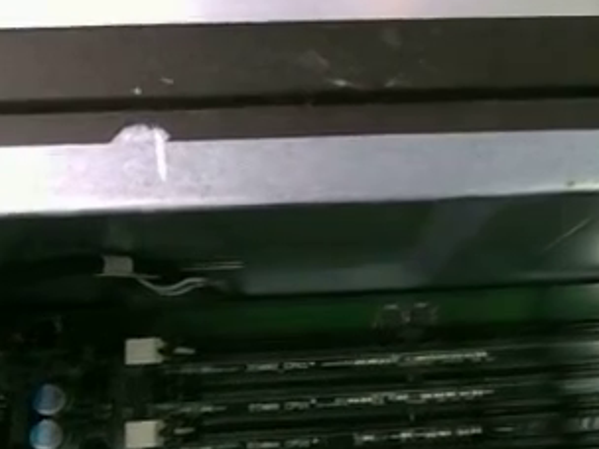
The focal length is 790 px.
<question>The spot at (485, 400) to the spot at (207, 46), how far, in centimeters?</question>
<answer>16 cm</answer>
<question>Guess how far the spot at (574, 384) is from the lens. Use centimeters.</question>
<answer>21 cm</answer>
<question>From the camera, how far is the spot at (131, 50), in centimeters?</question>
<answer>8 cm</answer>
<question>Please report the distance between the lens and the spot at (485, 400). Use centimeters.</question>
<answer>22 cm</answer>
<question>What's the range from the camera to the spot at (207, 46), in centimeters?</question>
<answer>8 cm</answer>
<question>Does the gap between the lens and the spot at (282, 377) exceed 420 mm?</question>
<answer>no</answer>
